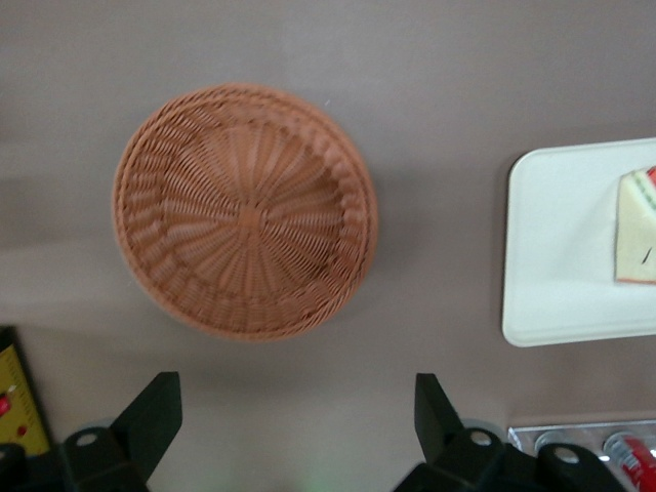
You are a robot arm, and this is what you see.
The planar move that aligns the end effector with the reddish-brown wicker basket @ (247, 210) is nine centimetres left and five centimetres up.
